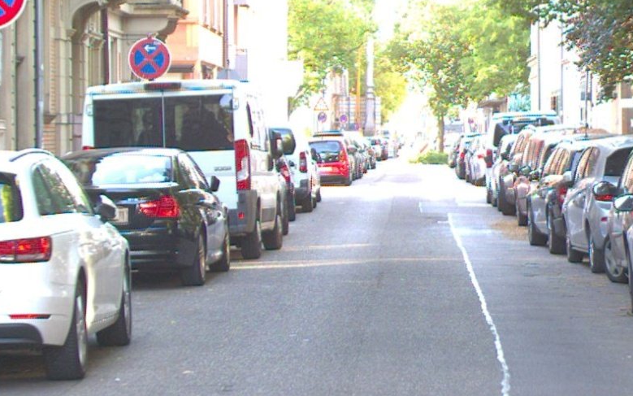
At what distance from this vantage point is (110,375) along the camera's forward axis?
17822 mm

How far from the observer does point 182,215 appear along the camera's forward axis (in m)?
27.3

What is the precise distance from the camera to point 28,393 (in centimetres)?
1664

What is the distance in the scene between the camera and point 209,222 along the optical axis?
2758 centimetres

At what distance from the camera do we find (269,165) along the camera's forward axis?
3329cm

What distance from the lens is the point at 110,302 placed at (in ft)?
58.3

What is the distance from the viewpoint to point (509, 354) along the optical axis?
63.2 feet

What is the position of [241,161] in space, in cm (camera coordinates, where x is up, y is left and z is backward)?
(43, 89, -3334)

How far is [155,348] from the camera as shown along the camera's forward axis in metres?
20.1

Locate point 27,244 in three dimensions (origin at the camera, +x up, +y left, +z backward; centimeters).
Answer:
(-27, 171, -1658)

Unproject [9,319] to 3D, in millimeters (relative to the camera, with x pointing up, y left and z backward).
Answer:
(-707, 1807, -16498)

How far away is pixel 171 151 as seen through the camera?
28.6 metres
